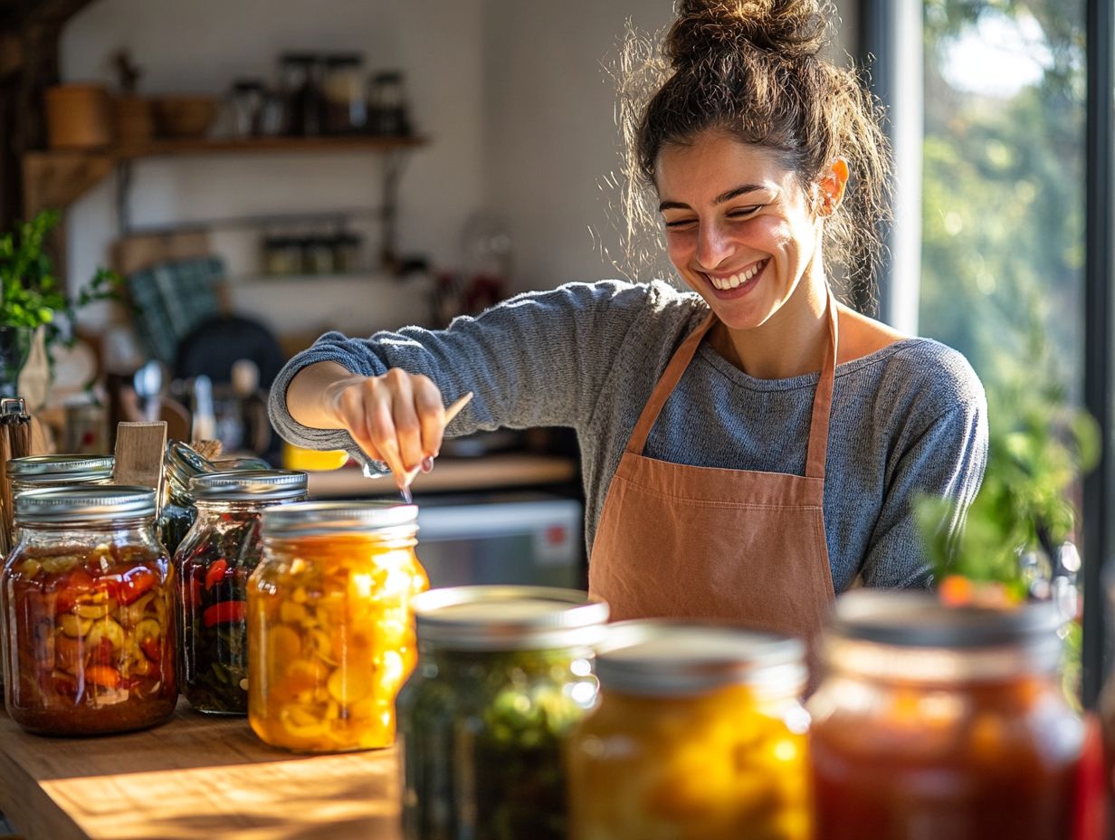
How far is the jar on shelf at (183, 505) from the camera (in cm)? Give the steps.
Edge pixels: (192, 445), (171, 556)
Real size ≈ 11.2 cm
Apparent size = sqrt((192 - 171)^2 + (556 - 445)^2) = 113 px
Focal length ≈ 1390 px
Distance from the camera = focal length * real size / apparent size = 1390 * 11.2 / 113 = 137.8 cm
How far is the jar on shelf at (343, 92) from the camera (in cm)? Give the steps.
Edge pixels: (344, 52), (343, 132)
Real size ≈ 28.2 cm
Apparent size = sqrt((344 - 343)^2 + (132 - 52)^2) = 80 px
Distance from the camera = focal length * real size / apparent size = 1390 * 28.2 / 80 = 490.0 cm
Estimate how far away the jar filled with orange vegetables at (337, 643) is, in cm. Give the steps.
Edge pixels: (337, 502), (337, 751)
Real size ≈ 19.1 cm
Apparent size = 751 - 502 = 249 px
Distance from the camera = focal length * real size / apparent size = 1390 * 19.1 / 249 = 106.6 cm
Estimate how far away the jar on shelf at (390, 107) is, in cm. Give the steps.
Edge pixels: (390, 70), (390, 137)
Real size ≈ 24.2 cm
Apparent size = 137 - 70 = 67 px
Distance from the camera = focal length * real size / apparent size = 1390 * 24.2 / 67 = 502.1 cm
